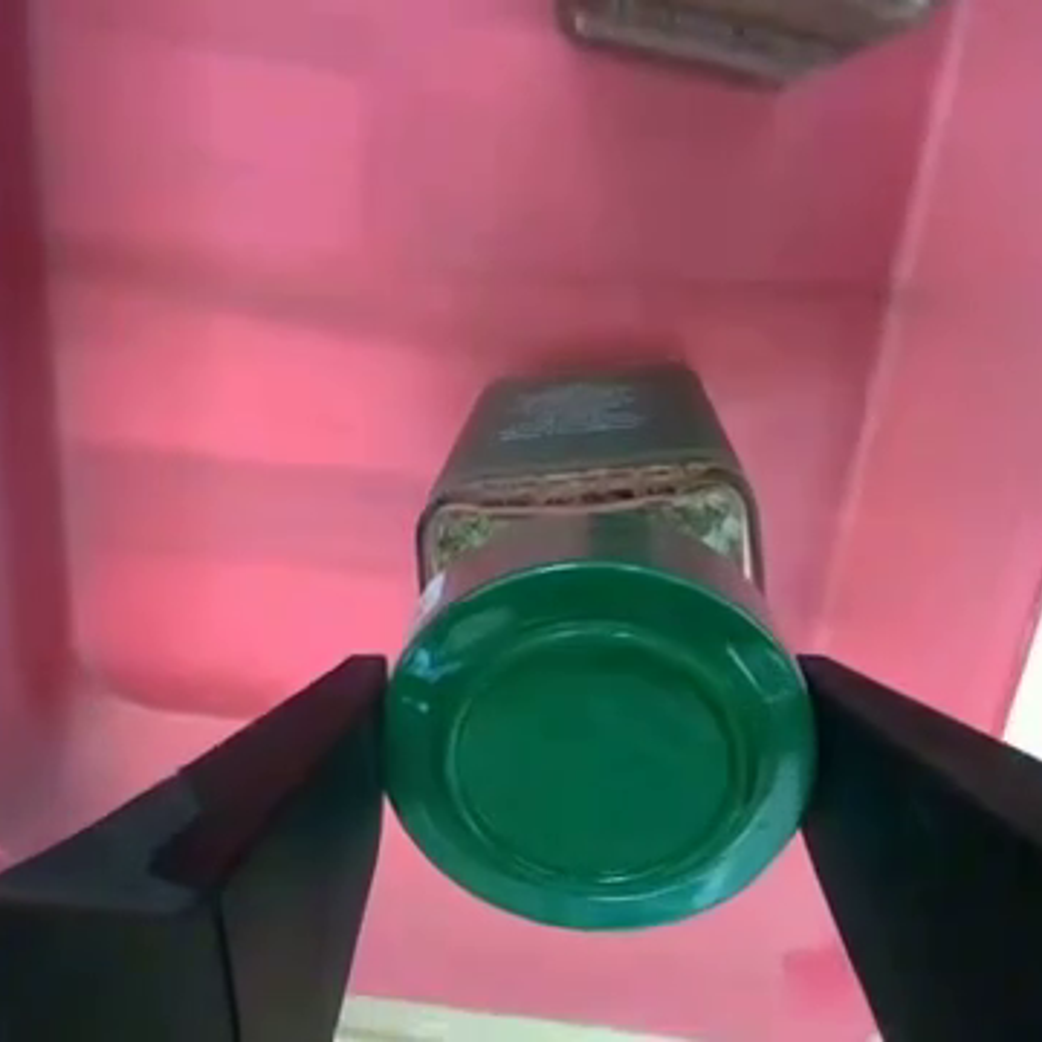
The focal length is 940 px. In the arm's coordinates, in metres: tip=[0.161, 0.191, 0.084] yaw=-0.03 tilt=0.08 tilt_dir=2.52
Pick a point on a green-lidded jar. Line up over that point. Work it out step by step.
Green-lidded jar: at (600, 739)
Where the gripper would land: (589, 693)
Gap right in the picture ≈ 0.001 m
Gap up in the picture ≈ 0.004 m
Picture right, in the arm's axes = (cos(yaw), sin(yaw)) = (cos(-0.03), sin(-0.03)) = (1.000, -0.030)
Picture up, in the arm's axes = (-sin(yaw), cos(yaw)) = (0.030, 1.000)
Move = gap right × picture right + gap up × picture up = 0.001 × (1.000, -0.030) + 0.004 × (0.030, 1.000) = (0.001, 0.004) m
Target = tip + move = (0.161, 0.191) + (0.001, 0.004) = (0.162, 0.195) m
Distance to move = √(0.001² + 0.004²) = 0.004 m
Lined up before moving (within 0.02 m)? 0.004 < 0.02, so yes
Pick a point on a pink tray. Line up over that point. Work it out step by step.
Pink tray: at (157, 241)
Where the gripper would land: (589, 693)
Gap right in the picture ≈ -0.085 m
Gap up in the picture ≈ 0.050 m
Picture right, in the arm's axes = (cos(yaw), sin(yaw)) = (cos(-0.03), sin(-0.03)) = (1.000, -0.030)
Picture up, in the arm's axes = (-sin(yaw), cos(yaw)) = (0.030, 1.000)
Move = gap right × picture right + gap up × picture up = -0.085 × (1.000, -0.030) + 0.050 × (0.030, 1.000) = (-0.084, 0.053) m
Target = tip + move = (0.161, 0.191) + (-0.084, 0.053) = (0.077, 0.244) m
Distance to move = √((-0.084)² + 0.053²) = 0.099 m
Lined up before moving (within 0.02 m)? 0.099 ≥ 0.02, so no
